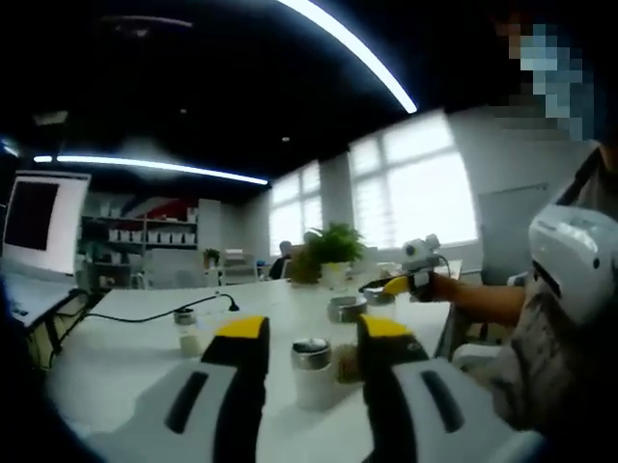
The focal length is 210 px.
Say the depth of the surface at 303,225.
3880 mm
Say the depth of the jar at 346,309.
237 mm
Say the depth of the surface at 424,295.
352 mm
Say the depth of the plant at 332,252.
1157 mm
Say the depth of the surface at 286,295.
900 mm
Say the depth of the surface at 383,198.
2711 mm
